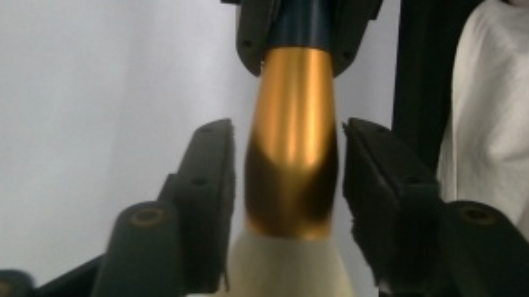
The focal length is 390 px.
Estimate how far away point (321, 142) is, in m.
0.09
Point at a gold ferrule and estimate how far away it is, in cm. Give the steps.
Location: (290, 171)
Edge pixels: (284, 235), (304, 48)
Size in pixels = √((304 - 284)² + (235 - 48)²) = 188 px
Physical size ≈ 4.0 cm
Depth = focal length × physical size / size in pixels = 390 × 4.0 / 188 = 8.3 cm
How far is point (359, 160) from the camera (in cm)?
8.3
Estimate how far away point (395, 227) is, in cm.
6.8
